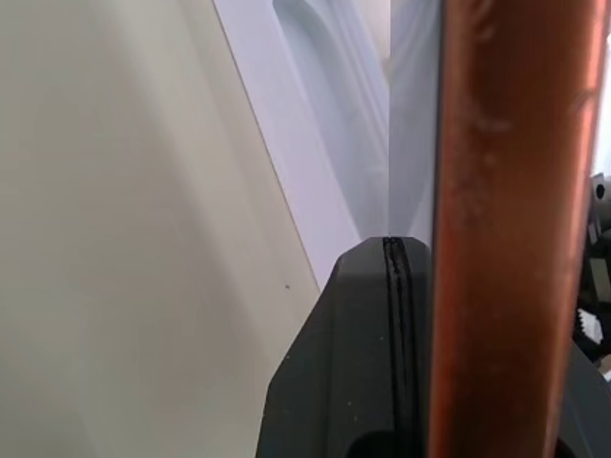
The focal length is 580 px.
depth reading for the point at (407, 283):
74 millimetres.
the point at (138, 31) observed depth:
172 millimetres.
3D dist the point at (138, 31) to the point at (129, 457):
117 millimetres.
the point at (141, 54) camera distance:
169 millimetres.
nearer the camera, the point at (399, 351) or the point at (129, 457):
The point at (399, 351).
distance from camera to the point at (342, 148):
260 millimetres.
the point at (224, 114) range from camera:
192 millimetres.
real distance the point at (342, 148) to the point at (407, 283):
191 millimetres.
